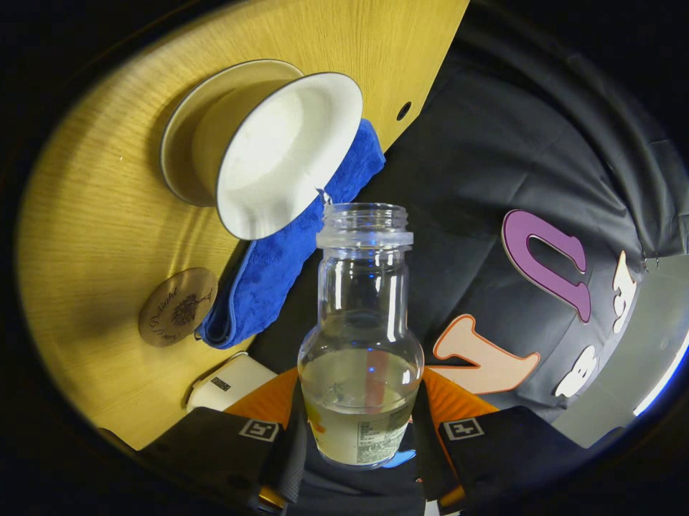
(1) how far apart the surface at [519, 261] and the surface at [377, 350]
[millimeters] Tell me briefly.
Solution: Around 416 mm.
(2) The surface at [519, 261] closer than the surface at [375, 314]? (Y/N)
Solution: N
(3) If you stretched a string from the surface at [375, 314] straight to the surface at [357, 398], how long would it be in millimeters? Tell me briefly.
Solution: approx 43 mm
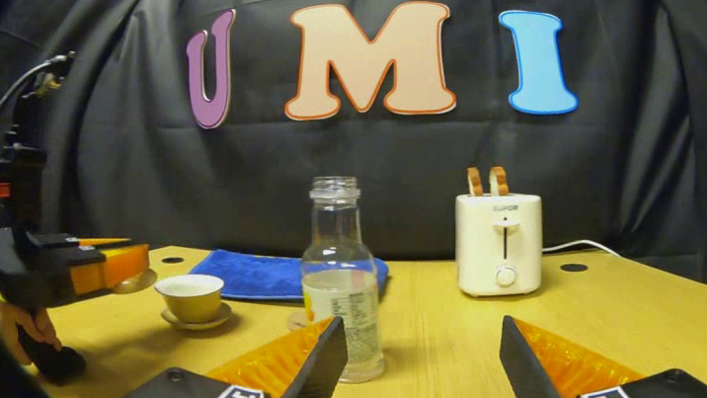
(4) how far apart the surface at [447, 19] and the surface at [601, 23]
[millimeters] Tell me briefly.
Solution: Around 394 mm.
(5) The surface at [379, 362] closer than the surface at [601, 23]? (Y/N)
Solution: Y
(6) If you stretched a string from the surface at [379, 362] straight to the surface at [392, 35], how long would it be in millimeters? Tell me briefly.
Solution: approx 661 mm
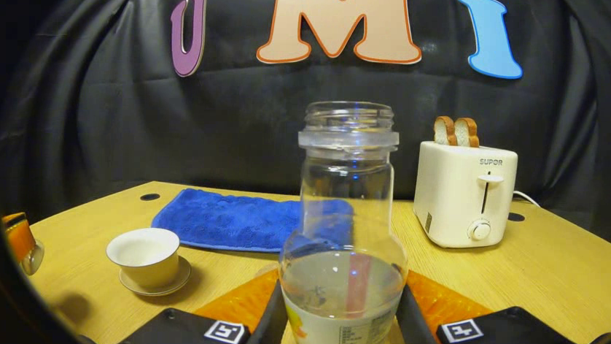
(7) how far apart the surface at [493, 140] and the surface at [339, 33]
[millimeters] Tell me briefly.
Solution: Around 435 mm.
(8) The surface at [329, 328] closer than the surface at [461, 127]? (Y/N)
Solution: Y
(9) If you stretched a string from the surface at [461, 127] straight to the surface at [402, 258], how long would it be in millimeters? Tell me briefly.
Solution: approx 333 mm
